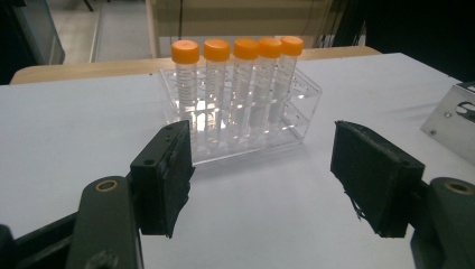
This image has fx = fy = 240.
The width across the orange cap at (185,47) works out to 0.020 meters.
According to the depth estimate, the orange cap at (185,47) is 0.182 meters from the camera.
